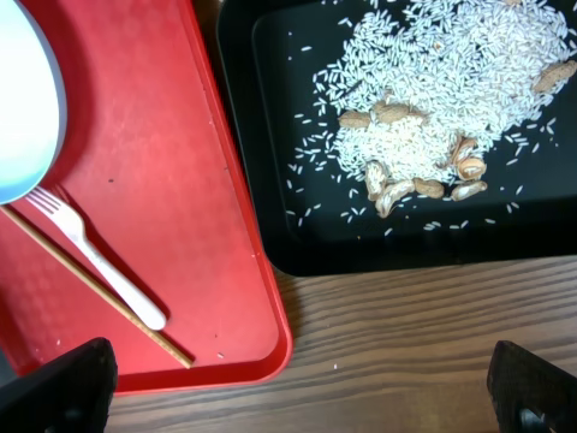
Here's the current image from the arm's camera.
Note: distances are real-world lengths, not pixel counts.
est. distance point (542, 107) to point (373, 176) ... 11.5 centimeters
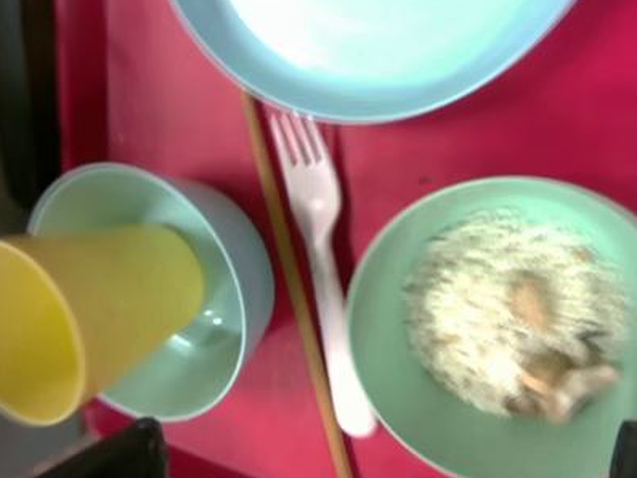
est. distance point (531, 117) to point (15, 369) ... 23.5 centimeters
